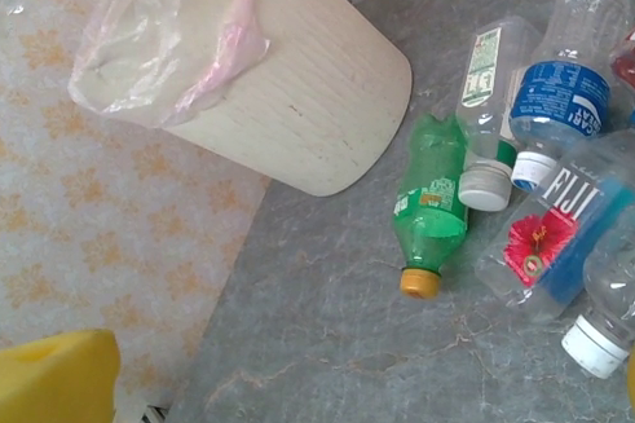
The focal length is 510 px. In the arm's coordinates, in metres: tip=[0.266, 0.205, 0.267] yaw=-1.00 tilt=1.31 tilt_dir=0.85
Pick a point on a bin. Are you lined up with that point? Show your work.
Bin: pixel (291, 80)
Where the gripper would land if lowered straight down: below the image
Gap right in the image ~ -0.211 m
Gap up in the image ~ 0.353 m
Image right, in the arm's axes = (cos(yaw), sin(yaw)) = (cos(-1.00), sin(-1.00)) = (0.540, -0.841)
Image up, in the arm's axes = (-sin(yaw), cos(yaw)) = (0.841, 0.540)
Move = gap right * image right + gap up * image up = -0.211 * (0.540, -0.841) + 0.353 * (0.841, 0.540) = (0.183, 0.368) m
New position = tip + move = (0.266, 0.205) + (0.183, 0.368) = (0.449, 0.573) m
Distance to move = sqrt(0.183**2 + 0.368**2) = 0.411 m
Lined up (within 0.02 m)? 0.411 >= 0.02, so no
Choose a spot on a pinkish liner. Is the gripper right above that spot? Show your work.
Pinkish liner: pixel (170, 27)
Where the gripper would land if lowered straight down: below the image
Gap right in the image ~ -0.217 m
Gap up in the image ~ 0.327 m
Image right, in the arm's axes = (cos(yaw), sin(yaw)) = (cos(-1.00), sin(-1.00)) = (0.540, -0.841)
Image up, in the arm's axes = (-sin(yaw), cos(yaw)) = (0.841, 0.540)
Move = gap right * image right + gap up * image up = -0.217 * (0.540, -0.841) + 0.327 * (0.841, 0.540) = (0.158, 0.359) m
New position = tip + move = (0.266, 0.205) + (0.158, 0.359) = (0.424, 0.564) m
Distance to move = sqrt(0.158**2 + 0.359**2) = 0.392 m
Lined up (within 0.02 m)? 0.392 >= 0.02, so no
